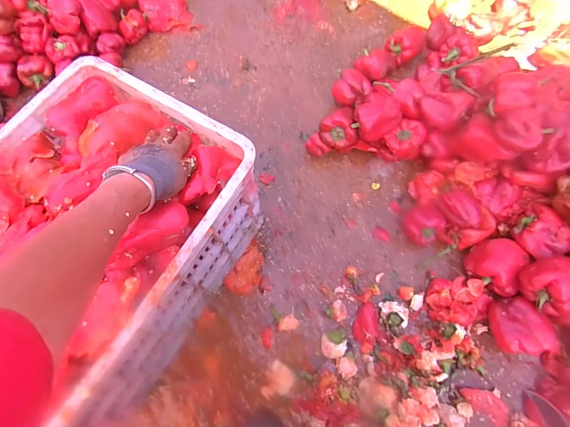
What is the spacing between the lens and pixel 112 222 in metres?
0.317

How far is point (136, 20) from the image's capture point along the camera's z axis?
3.015ft

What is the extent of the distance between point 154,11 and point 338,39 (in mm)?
514

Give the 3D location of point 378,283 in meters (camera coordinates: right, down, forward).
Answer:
(0.194, 0.146, 0.723)

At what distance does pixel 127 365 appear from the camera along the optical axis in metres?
0.482

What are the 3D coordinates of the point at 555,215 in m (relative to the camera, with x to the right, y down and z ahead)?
(0.486, 0.004, 0.631)

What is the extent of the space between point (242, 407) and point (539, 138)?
2.315 ft

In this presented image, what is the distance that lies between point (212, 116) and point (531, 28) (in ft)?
2.861

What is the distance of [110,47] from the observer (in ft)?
2.917

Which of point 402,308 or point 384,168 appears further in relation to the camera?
point 384,168

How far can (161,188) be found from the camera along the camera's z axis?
1.328ft

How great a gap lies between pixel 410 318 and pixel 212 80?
759 millimetres

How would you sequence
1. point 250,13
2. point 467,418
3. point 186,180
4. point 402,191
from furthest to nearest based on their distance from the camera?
point 250,13 > point 402,191 > point 467,418 > point 186,180

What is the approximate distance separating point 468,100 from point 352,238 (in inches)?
13.68

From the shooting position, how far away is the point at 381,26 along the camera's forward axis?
965mm

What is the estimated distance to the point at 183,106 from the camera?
0.525m

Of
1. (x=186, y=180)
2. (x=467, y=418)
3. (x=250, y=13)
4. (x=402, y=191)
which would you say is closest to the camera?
(x=186, y=180)

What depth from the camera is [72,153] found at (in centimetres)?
51.8

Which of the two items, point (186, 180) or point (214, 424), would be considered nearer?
point (186, 180)

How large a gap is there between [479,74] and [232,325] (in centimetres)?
70.2

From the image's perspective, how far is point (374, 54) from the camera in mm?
842

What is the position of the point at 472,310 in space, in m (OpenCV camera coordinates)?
(0.373, 0.193, 0.695)

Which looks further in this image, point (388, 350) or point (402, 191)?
point (402, 191)
